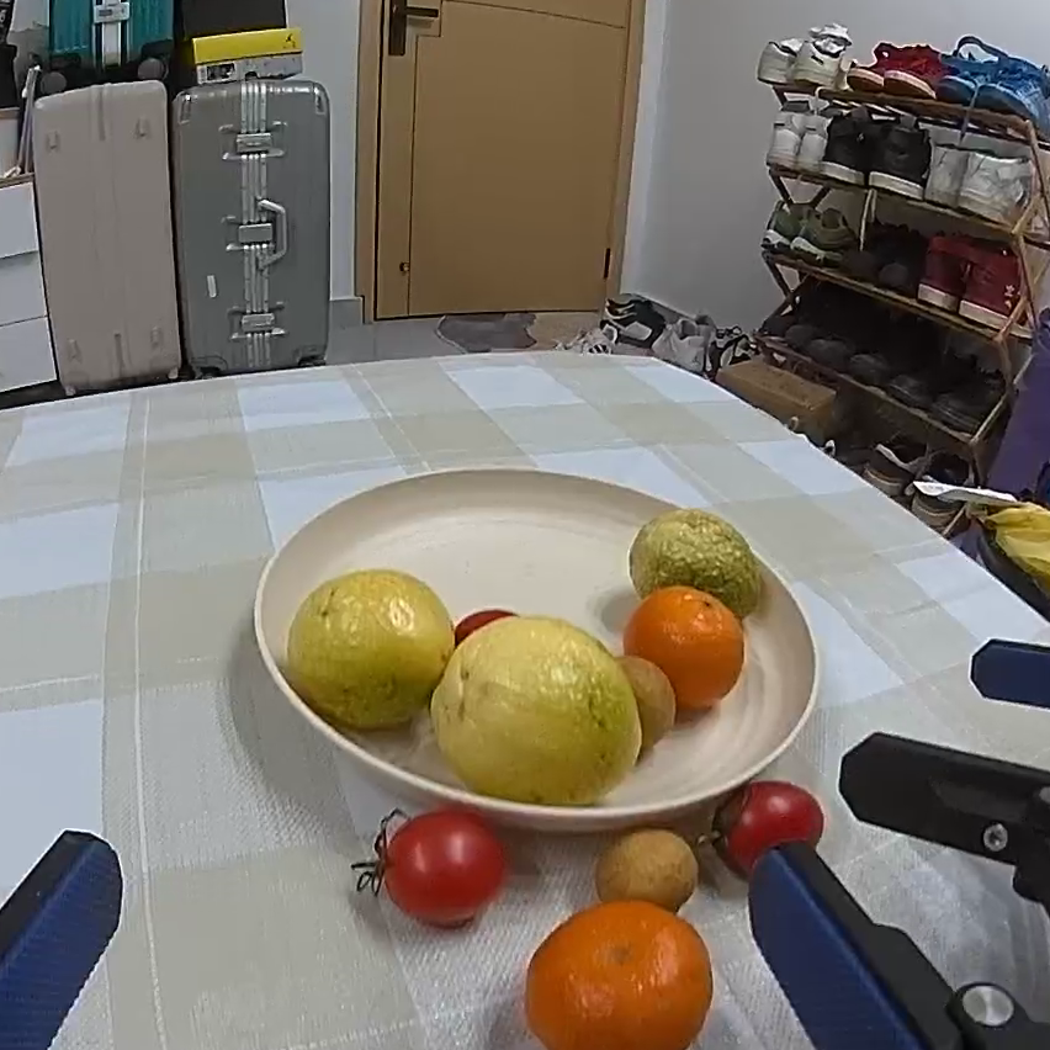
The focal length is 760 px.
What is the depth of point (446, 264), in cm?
221.3
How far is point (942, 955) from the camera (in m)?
0.170
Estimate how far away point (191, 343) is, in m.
1.585
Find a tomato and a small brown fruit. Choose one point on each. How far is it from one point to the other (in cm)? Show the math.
Tomato: at (443, 862), depth: about 17.3 cm
Small brown fruit: at (655, 868), depth: about 17.6 cm
Gap in the image plane: about 5.3 cm
Depth gap = 17.6 - 17.3 = 0.3 cm
Straight-line distance = sqrt(gap in the image plane^2 + depth gap^2) = sqrt(5.3^2 + 0.3^2) = 5.3 cm
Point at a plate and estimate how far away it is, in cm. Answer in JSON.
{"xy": [498, 539], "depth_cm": 32.6}
